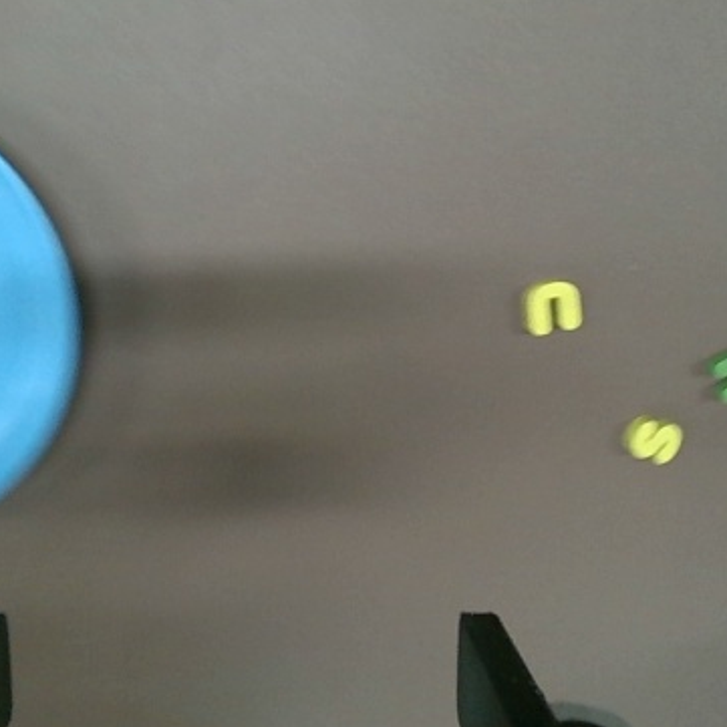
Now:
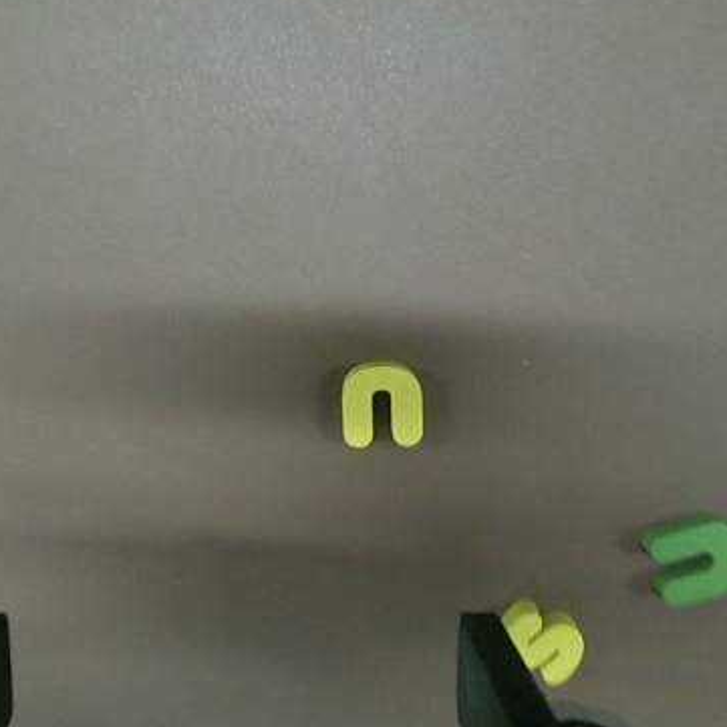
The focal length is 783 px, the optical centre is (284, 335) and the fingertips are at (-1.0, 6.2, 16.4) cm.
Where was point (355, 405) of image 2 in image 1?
[537, 308]
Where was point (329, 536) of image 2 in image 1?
[524, 396]
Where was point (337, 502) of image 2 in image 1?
[528, 373]
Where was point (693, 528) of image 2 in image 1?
out of view
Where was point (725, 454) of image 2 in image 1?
out of view
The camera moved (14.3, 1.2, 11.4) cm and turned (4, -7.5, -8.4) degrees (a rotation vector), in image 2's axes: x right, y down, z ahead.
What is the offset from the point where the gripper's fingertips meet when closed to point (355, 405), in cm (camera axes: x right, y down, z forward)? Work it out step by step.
In image 1: (537, 308)
Lens distortion: small
Without the rotation = (537, 308) rotated by (-4, 7.5, 8.4) degrees = (653, 410)
Shift in x = 653 - 355 = 298 px
Pixels from centre = 653 - 284 = 369 px
Depth = (focal length * move right - pixels from centre * move ahead) / shift = (783 * 14.3 - 369 * 11.4) / 298 = (11196.9 - 4206.6) / 298 = 6990.3 / 298 = 23.5 cm
Right of the camera = (x - centre x) * depth / focal length = (355 - 284) * 23.5 / 783 = 2.1 cm
Down from the camera = (y - centre y) * depth / focal length = (405 - 335) * 23.5 / 783 = 2.1 cm
From the fingertips = (right, down, depth) - fingertips = (2.1, 2.1, 23.5) - (-1.0, 6.2, 16.4) = (3.1, -4.1, 7.1) cm
Would closing now pinch that exact spot? no
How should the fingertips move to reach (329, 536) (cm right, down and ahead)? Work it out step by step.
In image 1: (524, 396)
Lens distortion: small
Without the rotation = (524, 396) rotated by (-4, 7.5, 8.4) degrees = (628, 500)
Shift in x = 628 - 329 = 299 px
Pixels from centre = 628 - 284 = 344 px
Depth = (focal length * move right - pixels from centre * move ahead) / shift = (783 * 14.3 - 344 * 11.4) / 299 = (11196.9 - 3921.6) / 299 = 7275.3 / 299 = 24.3 cm
Right of the camera = (x - centre x) * depth / focal length = (329 - 284) * 24.3 / 783 = 1.4 cm
Down from the camera = (y - centre y) * depth / focal length = (536 - 335) * 24.3 / 783 = 6.2 cm
From the fingertips = (right, down, depth) - fingertips = (1.4, 6.2, 24.3) - (-1.0, 6.2, 16.4) = (2.4, 0.0, 7.9) cm
Would closing now pinch that exact spot? no
